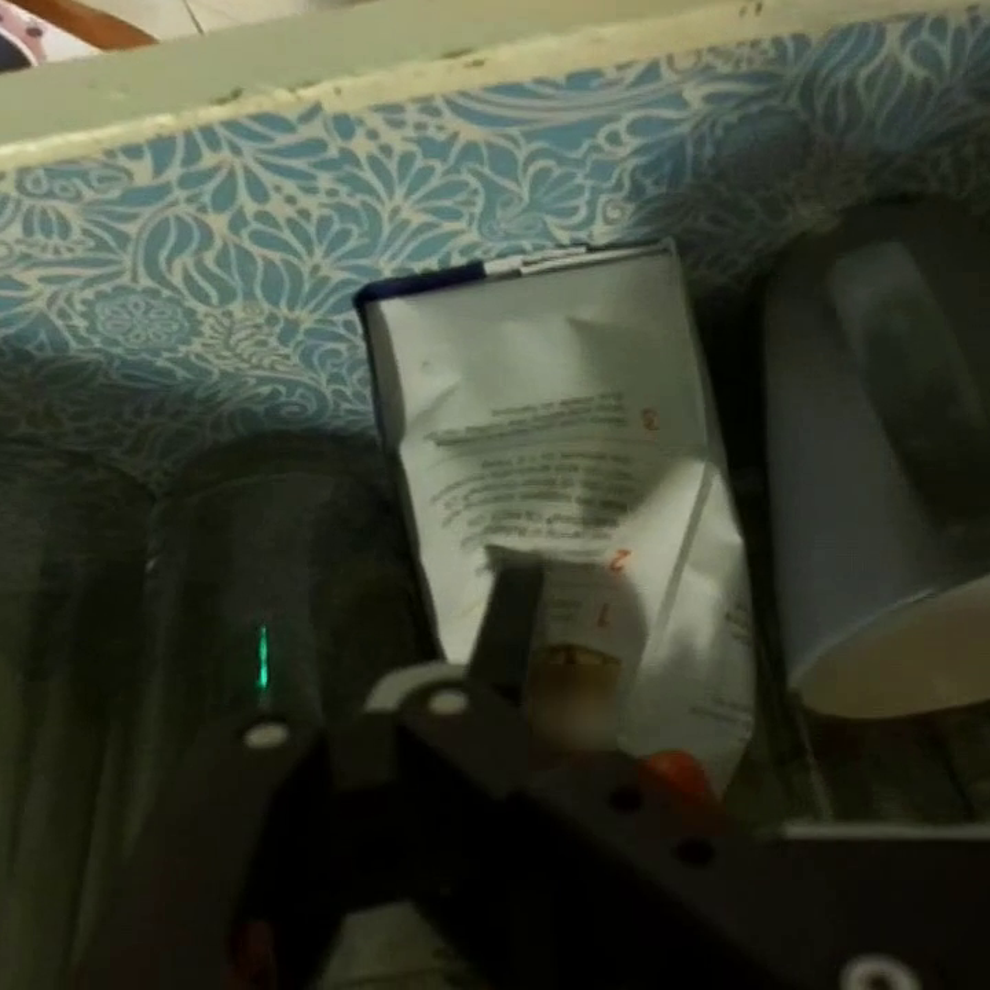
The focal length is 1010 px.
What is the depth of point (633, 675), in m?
0.18
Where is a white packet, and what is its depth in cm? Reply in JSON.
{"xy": [552, 431], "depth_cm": 19.2}
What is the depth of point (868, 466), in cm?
18.8
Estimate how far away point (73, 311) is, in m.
0.21
